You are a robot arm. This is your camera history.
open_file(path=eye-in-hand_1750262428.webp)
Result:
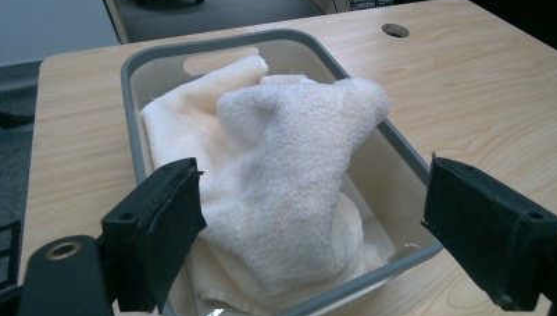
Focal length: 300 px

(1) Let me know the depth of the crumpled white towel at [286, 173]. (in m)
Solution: about 0.165 m
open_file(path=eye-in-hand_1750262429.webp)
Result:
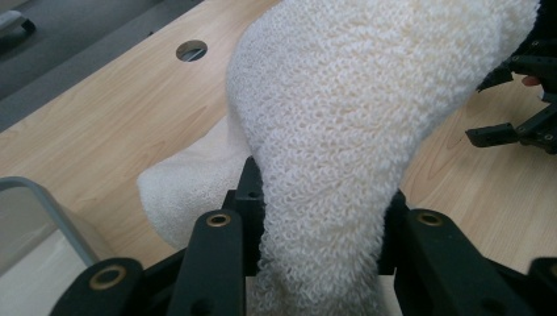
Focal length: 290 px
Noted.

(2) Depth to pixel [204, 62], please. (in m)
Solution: about 0.426 m
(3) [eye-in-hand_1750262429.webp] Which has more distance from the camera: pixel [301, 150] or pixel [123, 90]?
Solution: pixel [123, 90]
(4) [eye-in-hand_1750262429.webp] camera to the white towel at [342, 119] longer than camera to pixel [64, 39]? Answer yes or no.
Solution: no
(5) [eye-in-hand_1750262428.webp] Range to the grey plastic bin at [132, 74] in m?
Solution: about 0.278 m
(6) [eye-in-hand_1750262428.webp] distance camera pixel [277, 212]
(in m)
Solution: about 0.164 m
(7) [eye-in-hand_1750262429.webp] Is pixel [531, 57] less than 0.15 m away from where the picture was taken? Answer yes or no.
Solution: no
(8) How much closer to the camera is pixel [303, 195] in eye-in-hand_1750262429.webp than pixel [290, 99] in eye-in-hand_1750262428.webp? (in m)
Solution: 0.109 m
